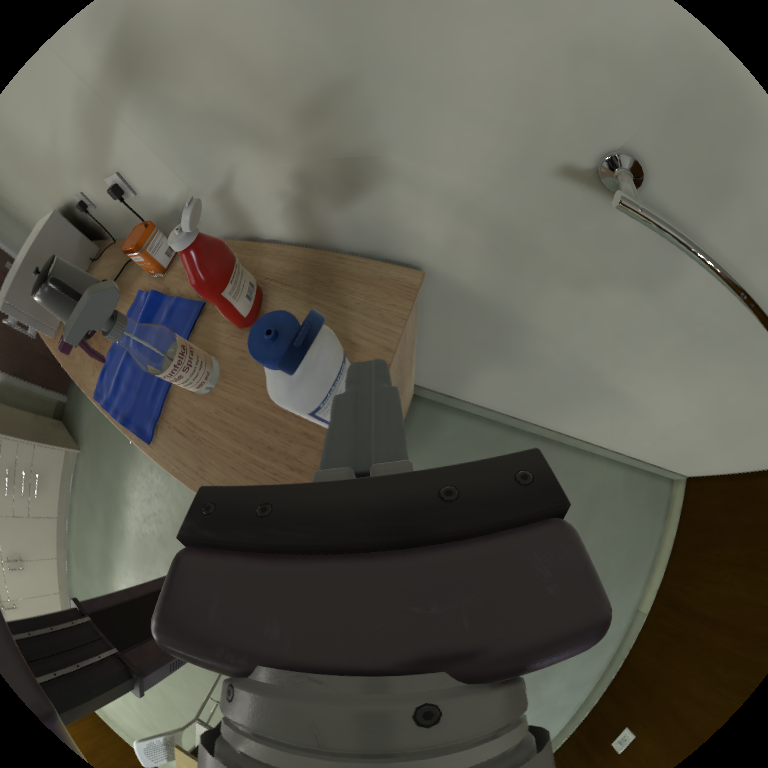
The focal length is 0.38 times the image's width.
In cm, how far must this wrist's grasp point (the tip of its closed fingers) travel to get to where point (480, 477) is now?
9.9

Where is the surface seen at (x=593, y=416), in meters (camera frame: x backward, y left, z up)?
(-0.726, -0.643, -0.100)

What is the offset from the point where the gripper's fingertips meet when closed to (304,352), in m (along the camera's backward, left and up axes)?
(0.011, 0.034, 0.016)

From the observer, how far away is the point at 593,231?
0.235m

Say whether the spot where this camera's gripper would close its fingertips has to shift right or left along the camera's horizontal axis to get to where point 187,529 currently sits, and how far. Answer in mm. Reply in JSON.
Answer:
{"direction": "left", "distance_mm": 44}

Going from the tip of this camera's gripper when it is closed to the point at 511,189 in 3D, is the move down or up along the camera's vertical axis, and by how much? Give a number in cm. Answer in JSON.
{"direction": "up", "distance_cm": 20.8}

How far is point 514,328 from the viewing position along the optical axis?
1.640 ft

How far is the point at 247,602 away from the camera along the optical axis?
1.56 inches

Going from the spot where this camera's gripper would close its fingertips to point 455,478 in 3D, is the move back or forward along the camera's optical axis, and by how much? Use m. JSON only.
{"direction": "back", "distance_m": 0.091}

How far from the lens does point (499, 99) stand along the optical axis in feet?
0.486

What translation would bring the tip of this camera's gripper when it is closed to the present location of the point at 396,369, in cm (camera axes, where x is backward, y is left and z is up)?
(-36.5, -2.9, 2.6)

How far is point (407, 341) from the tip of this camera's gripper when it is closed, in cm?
40.0

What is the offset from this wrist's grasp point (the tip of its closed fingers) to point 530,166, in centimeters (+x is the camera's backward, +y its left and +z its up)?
(-5.0, -15.1, 21.4)

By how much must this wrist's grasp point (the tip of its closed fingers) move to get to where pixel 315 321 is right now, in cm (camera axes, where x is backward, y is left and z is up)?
(0.7, 2.9, 3.2)

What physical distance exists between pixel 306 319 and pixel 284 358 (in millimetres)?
23

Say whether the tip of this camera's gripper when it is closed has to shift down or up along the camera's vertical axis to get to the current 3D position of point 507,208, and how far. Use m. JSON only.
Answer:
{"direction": "up", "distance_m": 0.199}

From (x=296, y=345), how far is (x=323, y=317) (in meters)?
0.025

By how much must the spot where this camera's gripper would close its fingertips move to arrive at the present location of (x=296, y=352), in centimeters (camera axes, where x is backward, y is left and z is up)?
(1.2, 3.8, 1.6)

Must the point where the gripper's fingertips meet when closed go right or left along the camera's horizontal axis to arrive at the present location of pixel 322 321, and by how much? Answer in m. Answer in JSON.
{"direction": "left", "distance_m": 0.026}
